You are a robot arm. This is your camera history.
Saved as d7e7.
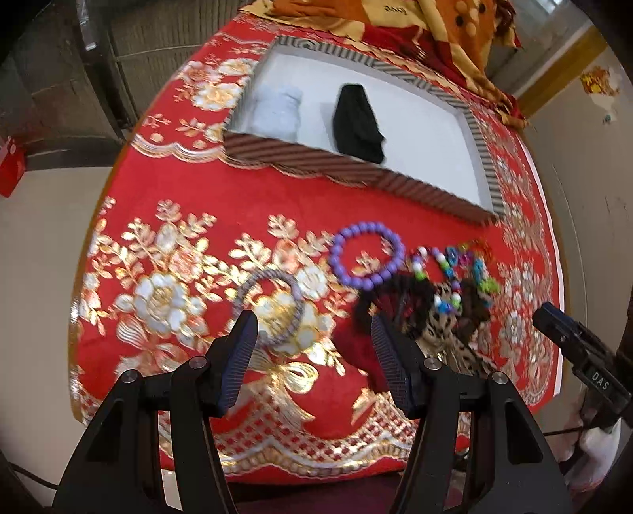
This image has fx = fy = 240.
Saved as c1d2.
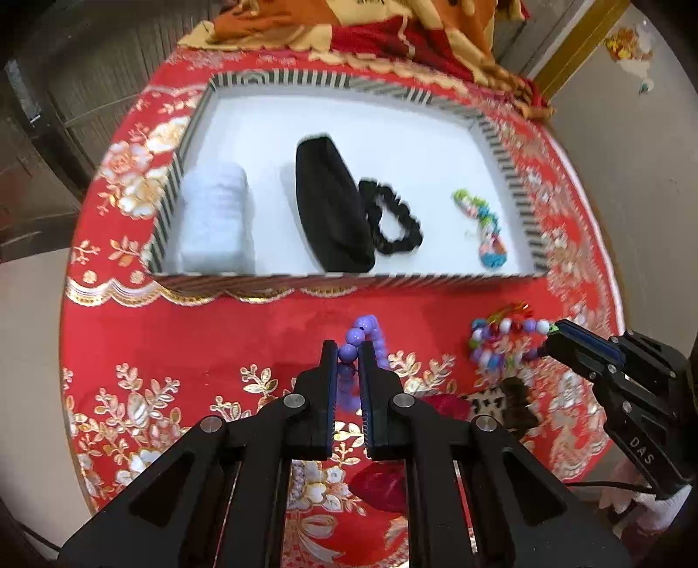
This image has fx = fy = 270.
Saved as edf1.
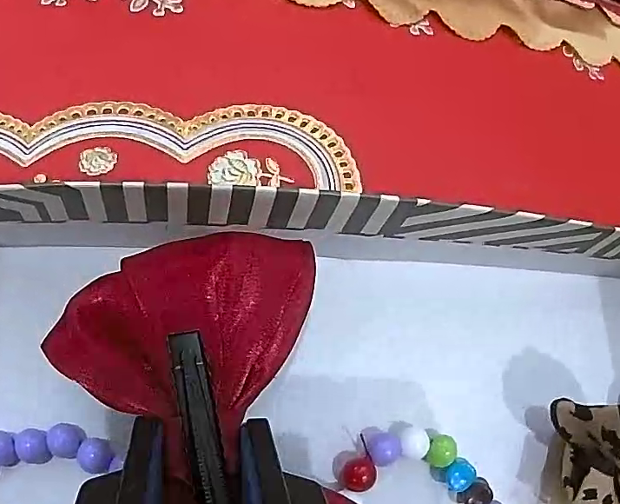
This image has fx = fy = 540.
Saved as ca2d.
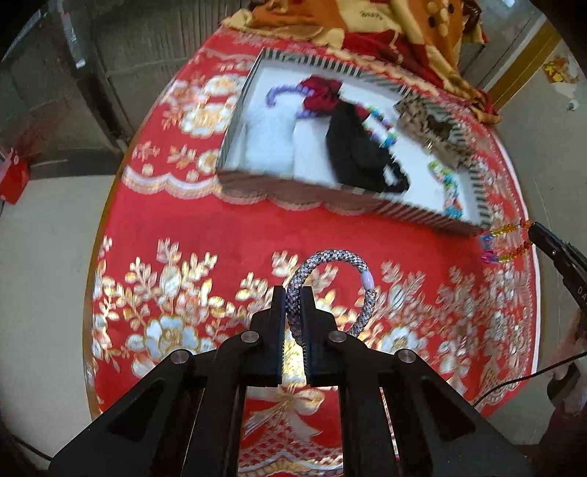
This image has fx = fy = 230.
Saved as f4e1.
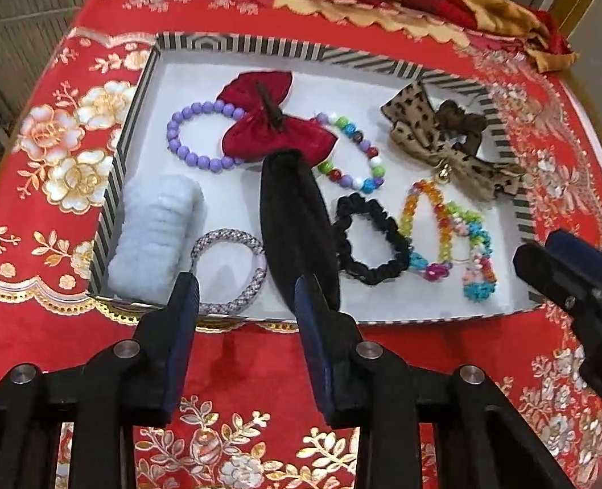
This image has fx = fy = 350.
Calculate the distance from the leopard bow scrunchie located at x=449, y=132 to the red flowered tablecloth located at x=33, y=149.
about 0.362 m
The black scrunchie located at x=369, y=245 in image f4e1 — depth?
about 0.255 m
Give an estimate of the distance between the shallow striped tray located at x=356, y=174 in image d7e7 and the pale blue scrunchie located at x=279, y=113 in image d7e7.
about 0.091 m
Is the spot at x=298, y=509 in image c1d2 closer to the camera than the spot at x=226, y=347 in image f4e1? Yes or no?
yes
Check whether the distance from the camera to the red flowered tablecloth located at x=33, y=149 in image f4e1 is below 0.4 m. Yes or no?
yes
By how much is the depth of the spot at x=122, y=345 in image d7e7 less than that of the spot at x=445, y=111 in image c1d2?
0.122 m
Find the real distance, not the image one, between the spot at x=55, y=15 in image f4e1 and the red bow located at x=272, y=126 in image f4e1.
about 0.787 m
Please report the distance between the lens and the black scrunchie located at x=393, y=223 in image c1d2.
about 0.217 m
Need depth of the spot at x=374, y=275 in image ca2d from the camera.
about 0.200 m
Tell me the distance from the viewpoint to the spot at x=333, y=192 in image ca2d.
about 0.183 m
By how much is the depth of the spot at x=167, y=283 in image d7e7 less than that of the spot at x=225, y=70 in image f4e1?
0.112 m
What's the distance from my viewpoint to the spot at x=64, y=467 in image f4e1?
about 0.159 m
